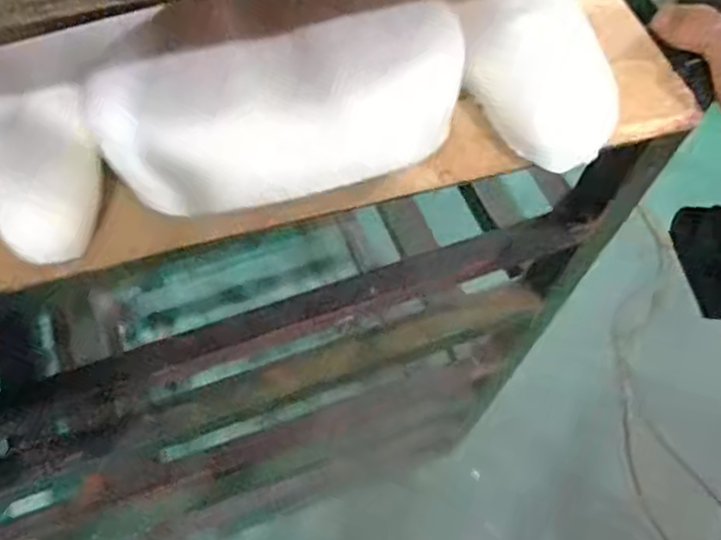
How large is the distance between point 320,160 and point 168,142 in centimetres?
7.8

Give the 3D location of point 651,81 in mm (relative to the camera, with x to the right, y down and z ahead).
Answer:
(173, -112, 400)

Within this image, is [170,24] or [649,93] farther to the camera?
[649,93]

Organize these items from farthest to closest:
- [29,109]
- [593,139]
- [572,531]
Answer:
[572,531] → [593,139] → [29,109]

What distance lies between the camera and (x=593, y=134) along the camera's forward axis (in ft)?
1.131

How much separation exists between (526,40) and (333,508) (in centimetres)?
115.8

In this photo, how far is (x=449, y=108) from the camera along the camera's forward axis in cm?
34.2

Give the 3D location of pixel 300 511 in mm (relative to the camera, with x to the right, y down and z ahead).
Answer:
(-128, 509, 1310)

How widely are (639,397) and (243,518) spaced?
0.966 m

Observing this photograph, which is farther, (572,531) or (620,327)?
(620,327)

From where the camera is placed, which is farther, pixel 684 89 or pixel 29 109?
pixel 684 89

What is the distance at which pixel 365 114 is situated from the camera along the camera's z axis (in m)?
0.326

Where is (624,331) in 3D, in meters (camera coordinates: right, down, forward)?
(0.634, 0.150, 1.585)

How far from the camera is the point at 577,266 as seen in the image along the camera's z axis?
2.222 feet

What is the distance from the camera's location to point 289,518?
1.306m

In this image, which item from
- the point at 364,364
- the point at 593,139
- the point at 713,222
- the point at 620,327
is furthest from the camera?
the point at 620,327

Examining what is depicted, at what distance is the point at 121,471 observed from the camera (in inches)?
27.12

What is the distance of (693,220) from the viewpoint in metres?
0.398

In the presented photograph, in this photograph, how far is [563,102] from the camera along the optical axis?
1.129ft

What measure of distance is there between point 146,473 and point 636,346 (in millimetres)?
1242

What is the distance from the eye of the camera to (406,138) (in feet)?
1.124

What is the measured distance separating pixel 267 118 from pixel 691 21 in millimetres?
269
